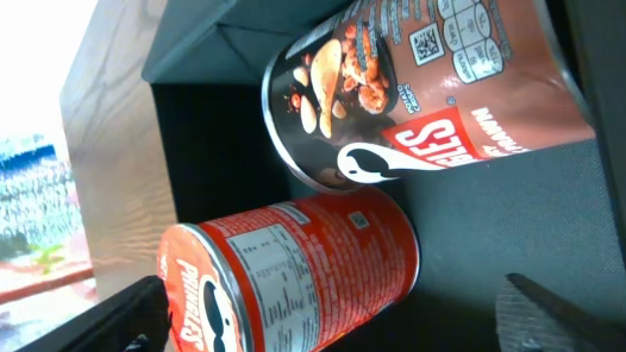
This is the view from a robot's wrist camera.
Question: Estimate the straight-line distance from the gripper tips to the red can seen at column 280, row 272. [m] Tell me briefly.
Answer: Estimated at 0.045 m.

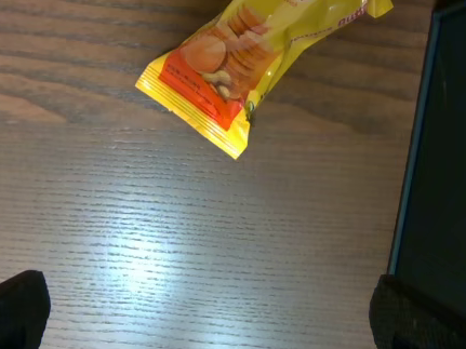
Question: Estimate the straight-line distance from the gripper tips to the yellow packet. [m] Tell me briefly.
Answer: Estimated at 0.102 m.

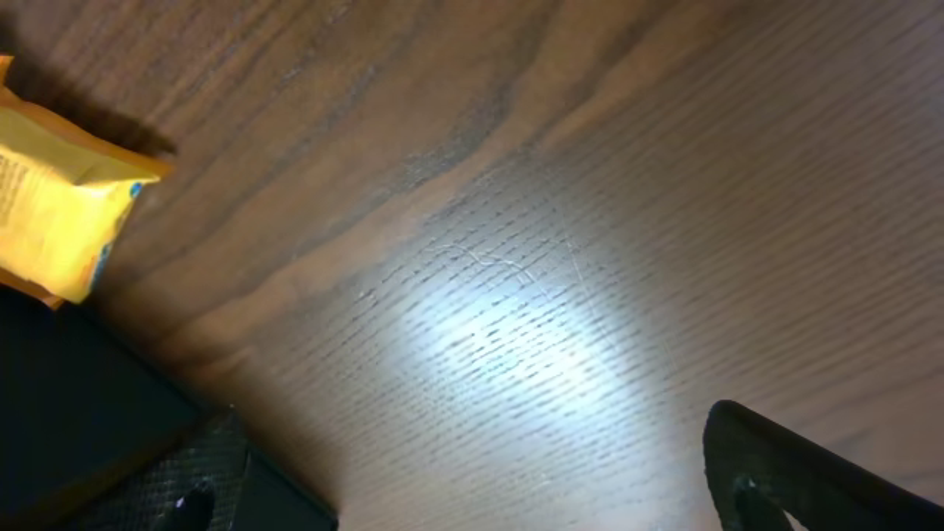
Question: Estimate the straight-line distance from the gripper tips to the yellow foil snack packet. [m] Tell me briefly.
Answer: Estimated at 0.143 m.

